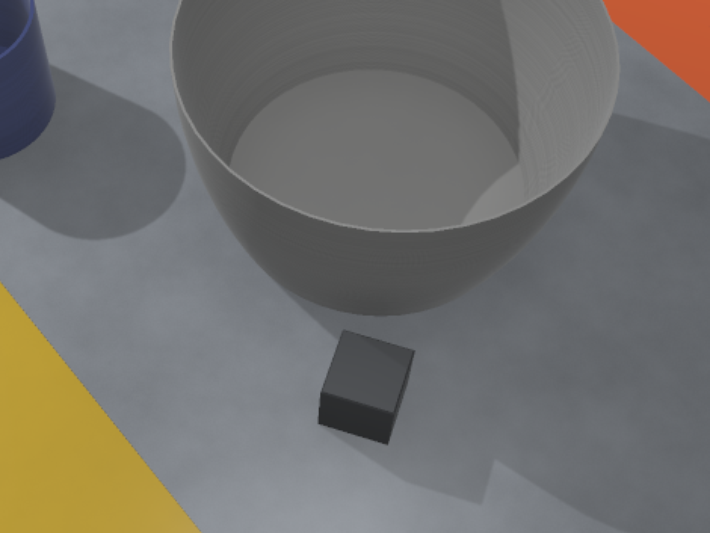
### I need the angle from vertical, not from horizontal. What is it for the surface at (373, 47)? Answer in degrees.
about 19°

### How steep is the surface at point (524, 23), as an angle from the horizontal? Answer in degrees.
about 78°

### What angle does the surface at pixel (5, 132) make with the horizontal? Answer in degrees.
about 90°

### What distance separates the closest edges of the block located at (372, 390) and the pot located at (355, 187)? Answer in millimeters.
about 20 mm

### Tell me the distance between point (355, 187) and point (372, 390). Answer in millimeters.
about 164 mm

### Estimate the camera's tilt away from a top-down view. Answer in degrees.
about 32°

